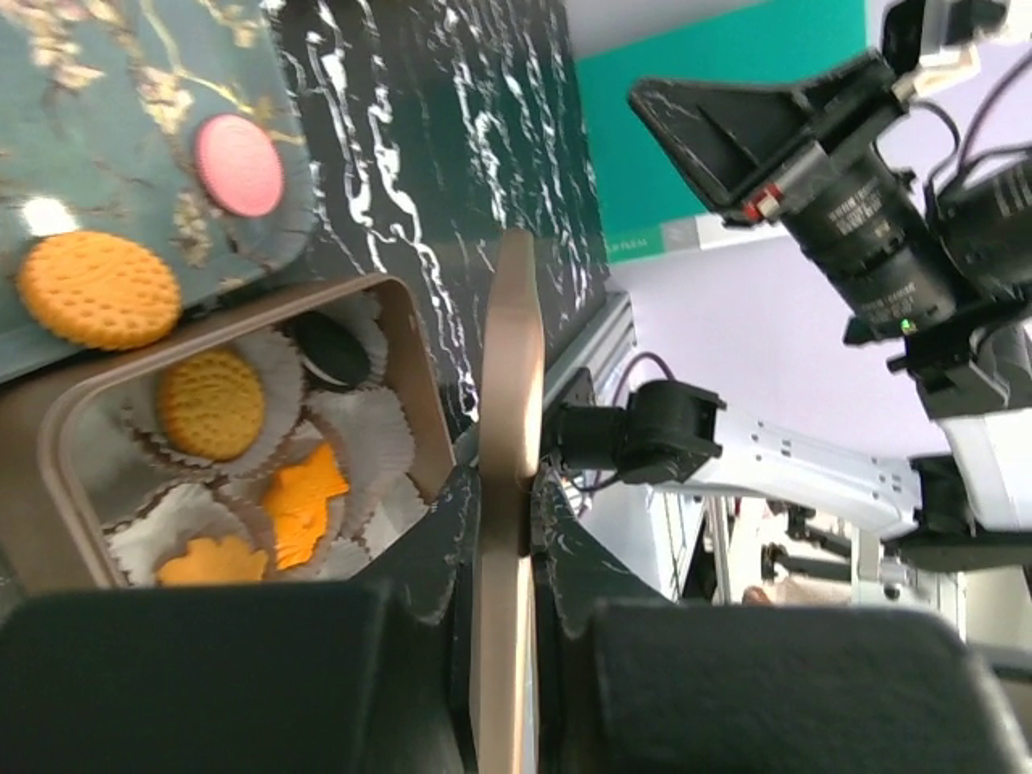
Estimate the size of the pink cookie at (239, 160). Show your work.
Physical size ≈ 4.5 cm
Opposite edges: (239, 116), (239, 215)
Size in the image = 215 − 116 = 99 px
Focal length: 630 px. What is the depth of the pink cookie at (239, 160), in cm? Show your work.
Distance = focal length × physical size / size in the image = 630 × 4.5 / 99 = 28.6 cm
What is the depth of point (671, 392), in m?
0.551
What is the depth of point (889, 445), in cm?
82.9
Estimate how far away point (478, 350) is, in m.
0.499
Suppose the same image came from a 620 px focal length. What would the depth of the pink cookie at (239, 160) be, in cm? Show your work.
Distance = focal length × physical size / size in the image = 620 × 4.5 / 99 = 28.2 cm
